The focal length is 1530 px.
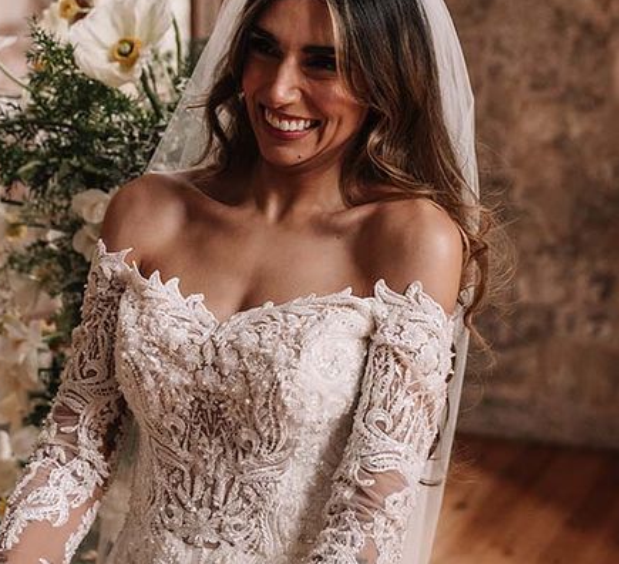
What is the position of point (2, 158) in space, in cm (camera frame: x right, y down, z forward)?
(-45, -18, 221)

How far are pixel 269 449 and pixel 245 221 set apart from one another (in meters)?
0.31

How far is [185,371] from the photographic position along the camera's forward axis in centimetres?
189

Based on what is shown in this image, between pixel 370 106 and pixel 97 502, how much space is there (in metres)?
0.61

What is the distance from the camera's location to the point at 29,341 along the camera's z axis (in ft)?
7.53

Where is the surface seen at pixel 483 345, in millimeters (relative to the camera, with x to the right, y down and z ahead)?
(234, 85, 2079)

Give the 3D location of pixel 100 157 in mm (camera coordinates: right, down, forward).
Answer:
(-305, -181, 2219)

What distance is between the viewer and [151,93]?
7.34ft

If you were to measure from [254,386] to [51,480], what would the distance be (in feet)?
0.90

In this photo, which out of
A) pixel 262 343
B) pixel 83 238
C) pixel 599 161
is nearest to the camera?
pixel 262 343

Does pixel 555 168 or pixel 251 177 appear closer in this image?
pixel 251 177

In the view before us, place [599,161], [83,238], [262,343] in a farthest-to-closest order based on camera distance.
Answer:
[599,161] > [83,238] > [262,343]

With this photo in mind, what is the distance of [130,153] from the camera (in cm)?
224

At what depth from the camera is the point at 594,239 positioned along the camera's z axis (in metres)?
5.25

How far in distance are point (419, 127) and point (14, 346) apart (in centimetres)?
75

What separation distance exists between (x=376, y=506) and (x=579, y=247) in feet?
12.0

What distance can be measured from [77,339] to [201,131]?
0.39 meters

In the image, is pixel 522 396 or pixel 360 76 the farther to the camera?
pixel 522 396

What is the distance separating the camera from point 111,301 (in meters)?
1.97

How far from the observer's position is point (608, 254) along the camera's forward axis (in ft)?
17.2

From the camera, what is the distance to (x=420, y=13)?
79.5 inches

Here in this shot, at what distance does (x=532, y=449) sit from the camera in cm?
534

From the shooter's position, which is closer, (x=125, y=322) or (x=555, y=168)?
(x=125, y=322)
